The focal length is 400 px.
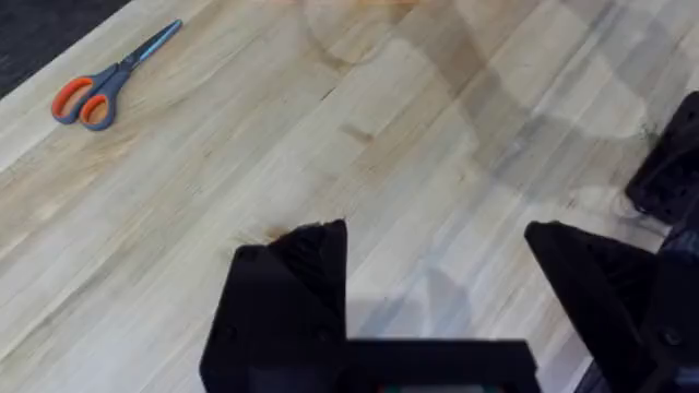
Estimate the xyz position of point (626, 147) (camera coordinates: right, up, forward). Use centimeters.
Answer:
(37.4, 7.0, 53.1)

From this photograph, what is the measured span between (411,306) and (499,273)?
115mm

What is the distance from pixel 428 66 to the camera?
0.559 metres

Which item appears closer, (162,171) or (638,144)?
(162,171)

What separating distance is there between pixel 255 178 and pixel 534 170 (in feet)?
1.180

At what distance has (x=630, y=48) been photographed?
58.0cm

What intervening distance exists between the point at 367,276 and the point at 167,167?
11.21 inches

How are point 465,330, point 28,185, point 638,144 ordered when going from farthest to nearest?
point 638,144 → point 28,185 → point 465,330

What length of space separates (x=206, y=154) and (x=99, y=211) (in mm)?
143

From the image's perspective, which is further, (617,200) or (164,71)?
(164,71)

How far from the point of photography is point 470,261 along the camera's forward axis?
478mm

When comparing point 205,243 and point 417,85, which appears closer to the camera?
point 205,243

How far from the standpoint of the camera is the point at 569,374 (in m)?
0.444

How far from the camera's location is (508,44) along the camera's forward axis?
57.5cm

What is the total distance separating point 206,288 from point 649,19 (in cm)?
73.3

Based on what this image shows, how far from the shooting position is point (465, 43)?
57.3 centimetres

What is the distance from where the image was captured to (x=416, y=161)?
515 mm

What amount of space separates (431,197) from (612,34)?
38.2 centimetres

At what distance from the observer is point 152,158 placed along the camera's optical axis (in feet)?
1.656

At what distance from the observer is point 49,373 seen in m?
0.427

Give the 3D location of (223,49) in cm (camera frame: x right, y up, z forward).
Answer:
(-17.2, 21.2, 55.7)

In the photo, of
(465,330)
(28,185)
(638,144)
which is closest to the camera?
(465,330)

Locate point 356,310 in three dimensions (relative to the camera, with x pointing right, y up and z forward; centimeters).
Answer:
(1.2, -12.6, 45.7)
